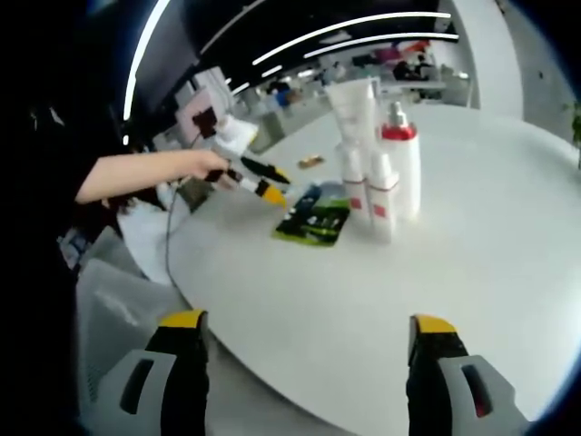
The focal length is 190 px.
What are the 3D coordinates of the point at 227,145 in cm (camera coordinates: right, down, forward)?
(-13.2, -14.4, 29.8)

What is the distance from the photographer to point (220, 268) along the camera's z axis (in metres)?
0.307

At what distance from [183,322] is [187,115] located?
0.910 m

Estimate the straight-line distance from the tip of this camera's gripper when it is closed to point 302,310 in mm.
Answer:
84

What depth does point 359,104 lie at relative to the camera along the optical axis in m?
0.173

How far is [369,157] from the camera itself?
6.94 inches

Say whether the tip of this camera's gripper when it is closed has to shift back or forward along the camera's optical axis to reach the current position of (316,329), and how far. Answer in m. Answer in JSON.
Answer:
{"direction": "forward", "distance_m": 0.052}

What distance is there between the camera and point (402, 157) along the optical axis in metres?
0.176

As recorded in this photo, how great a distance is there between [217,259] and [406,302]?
1.014ft

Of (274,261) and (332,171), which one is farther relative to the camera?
(332,171)

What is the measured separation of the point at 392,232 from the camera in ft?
0.700

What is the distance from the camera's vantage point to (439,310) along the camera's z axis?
0.142 m

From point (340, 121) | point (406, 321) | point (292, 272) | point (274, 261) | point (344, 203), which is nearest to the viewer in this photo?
point (406, 321)

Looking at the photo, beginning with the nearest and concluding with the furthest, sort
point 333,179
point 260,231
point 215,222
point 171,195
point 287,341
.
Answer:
point 287,341 → point 260,231 → point 333,179 → point 215,222 → point 171,195

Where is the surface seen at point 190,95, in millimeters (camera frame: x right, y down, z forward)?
(-478, -560, 570)

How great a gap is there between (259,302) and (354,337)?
127 mm

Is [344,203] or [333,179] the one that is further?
[333,179]

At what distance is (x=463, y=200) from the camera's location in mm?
220

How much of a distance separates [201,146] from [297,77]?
4478 mm

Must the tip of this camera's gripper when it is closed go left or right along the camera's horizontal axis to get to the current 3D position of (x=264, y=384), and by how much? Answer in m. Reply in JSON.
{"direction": "left", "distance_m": 0.052}

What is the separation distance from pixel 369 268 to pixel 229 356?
8.16 inches

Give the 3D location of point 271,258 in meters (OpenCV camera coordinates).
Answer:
(-0.045, 0.045, 0.280)

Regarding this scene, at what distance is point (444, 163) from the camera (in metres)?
0.297

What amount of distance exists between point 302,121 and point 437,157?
272.1 cm

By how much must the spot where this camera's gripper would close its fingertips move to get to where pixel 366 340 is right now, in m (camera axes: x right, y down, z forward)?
(0.049, 0.051, 0.026)

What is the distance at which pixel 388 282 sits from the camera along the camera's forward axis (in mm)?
189

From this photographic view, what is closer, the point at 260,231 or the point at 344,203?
the point at 344,203
